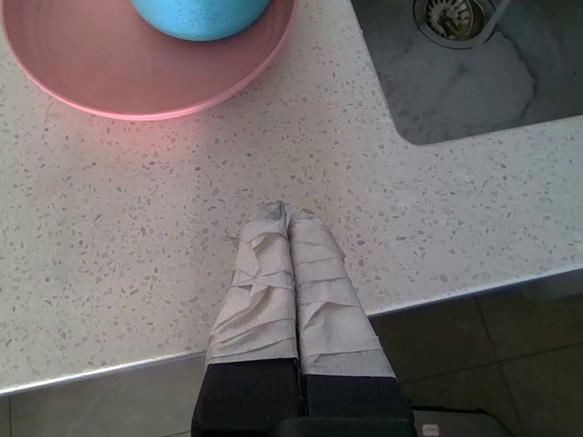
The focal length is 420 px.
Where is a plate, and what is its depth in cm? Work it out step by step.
Pixel: (118, 71)
Edges: (16, 60), (273, 60)
Span in the image = 273 - 16 = 257 px
Physical span ≈ 16.6 cm
Distance = focal length · physical span / span in the image = 420 · 16.6 / 257 = 27.1 cm
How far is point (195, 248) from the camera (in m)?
0.271
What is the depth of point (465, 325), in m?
1.150
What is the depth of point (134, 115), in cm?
26.1
